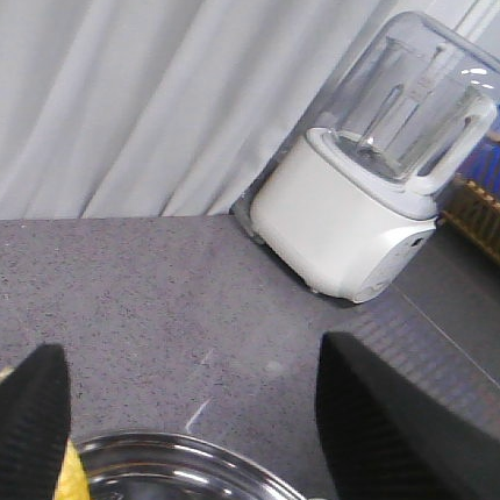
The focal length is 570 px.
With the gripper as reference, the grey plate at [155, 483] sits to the left.
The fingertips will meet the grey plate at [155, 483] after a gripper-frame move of 0.019 m left, 0.191 m down and 0.162 m forward.
